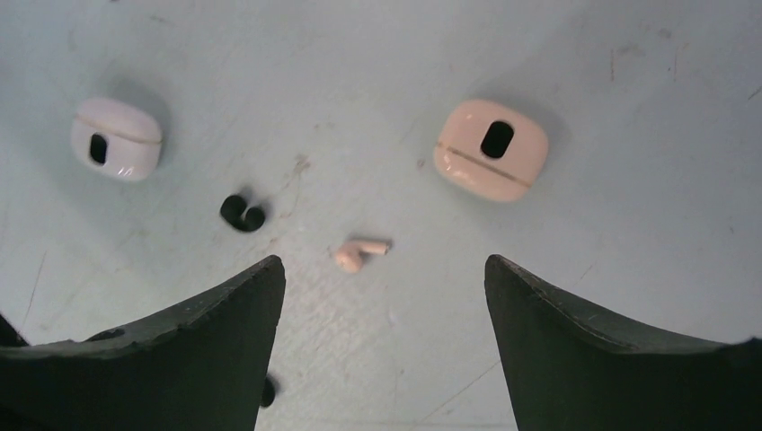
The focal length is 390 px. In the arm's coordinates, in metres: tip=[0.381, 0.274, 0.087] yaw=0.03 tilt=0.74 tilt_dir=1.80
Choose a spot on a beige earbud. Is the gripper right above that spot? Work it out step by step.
Beige earbud: at (371, 247)
Where the gripper would land: (409, 225)
Error right in the picture ~ -0.021 m
Error up in the picture ~ -0.012 m
Picture right, in the arm's axes = (cos(yaw), sin(yaw)) = (cos(0.03), sin(0.03)) = (1.000, 0.030)
Picture up, in the arm's axes = (-sin(yaw), cos(yaw)) = (-0.030, 1.000)
Move = error right * picture right + error up * picture up = -0.021 * (1.000, 0.030) + (-0.012) * (-0.030, 1.000) = (-0.021, -0.013) m
New position = tip + move = (0.381, 0.274) + (-0.021, -0.013) = (0.360, 0.261) m
Distance to move = sqrt((-0.021)**2 + (-0.013)**2) = 0.025 m
Lined up (within 0.02 m)? 0.025 >= 0.02, so no
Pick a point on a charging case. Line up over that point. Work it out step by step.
Charging case: at (115, 130)
Where the gripper would land: (409, 225)
Error right in the picture ~ -0.168 m
Error up in the picture ~ 0.058 m
Picture right, in the arm's axes = (cos(yaw), sin(yaw)) = (cos(0.03), sin(0.03)) = (1.000, 0.030)
Picture up, in the arm's axes = (-sin(yaw), cos(yaw)) = (-0.030, 1.000)
Move = error right * picture right + error up * picture up = -0.168 * (1.000, 0.030) + 0.058 * (-0.030, 1.000) = (-0.170, 0.053) m
New position = tip + move = (0.381, 0.274) + (-0.170, 0.053) = (0.211, 0.327) m
Distance to move = sqrt((-0.170)**2 + 0.053**2) = 0.178 m
Lined up before moving (within 0.02 m)? 0.178 >= 0.02, so no
